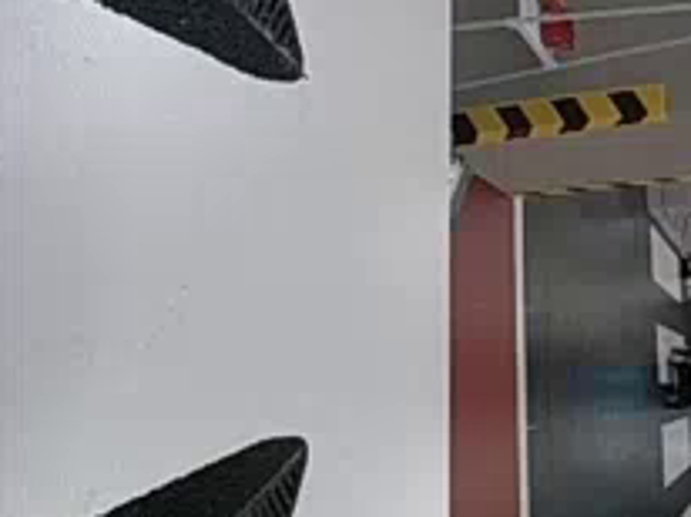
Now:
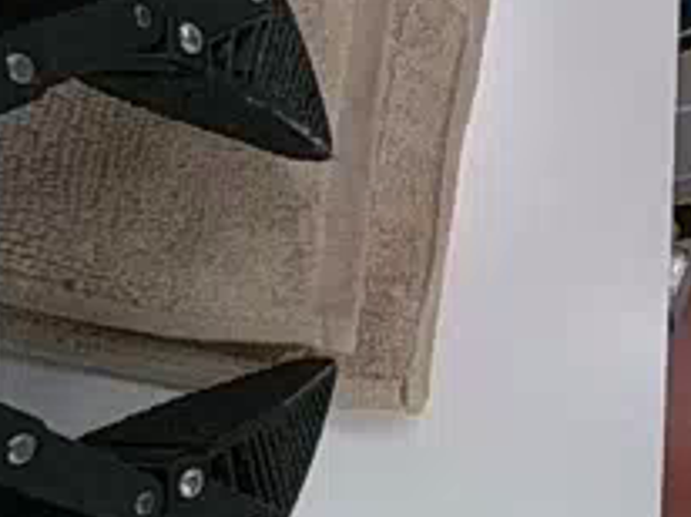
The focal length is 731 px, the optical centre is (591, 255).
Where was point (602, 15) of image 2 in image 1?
[399, 59]
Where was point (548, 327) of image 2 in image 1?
[379, 272]
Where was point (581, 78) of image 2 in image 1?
[389, 109]
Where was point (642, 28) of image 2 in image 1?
[426, 59]
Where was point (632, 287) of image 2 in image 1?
[426, 239]
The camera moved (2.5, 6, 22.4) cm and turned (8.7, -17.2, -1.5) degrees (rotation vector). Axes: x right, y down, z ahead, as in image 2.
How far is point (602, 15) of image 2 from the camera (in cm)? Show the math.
In image 1: (399, 59)
Lens distortion: small
Corrected for the turn = (399, 59) rotated by (-8.7, 17.2, 1.5) degrees = (629, 177)
Parallax in y = 177 - 15 = 162 px
Pixels from centre = 177 - 255 = -78 px
Depth = (focal length × move down - pixels from centre × move ahead) / parallax = (731 × 6 - (-78) × 22.4) / 162 = (4386 - (-1747.2)) / 162 = 6133.2 / 162 = 37.9 cm
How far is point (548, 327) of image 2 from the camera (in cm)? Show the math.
In image 1: (379, 272)
Lens distortion: small
Corrected for the turn = (379, 272) rotated by (-8.7, 17.2, 1.5) degrees = (601, 380)
Parallax in x = 601 - 548 = 53 px
Pixels from centre = 601 - 591 = 10 px
Depth = (focal length × move right - pixels from centre × move ahead) / parallax = (731 × 2.5 - 10 × 22.4) / 53 = (1827.5 - 224) / 53 = 1603.5 / 53 = 30.3 cm
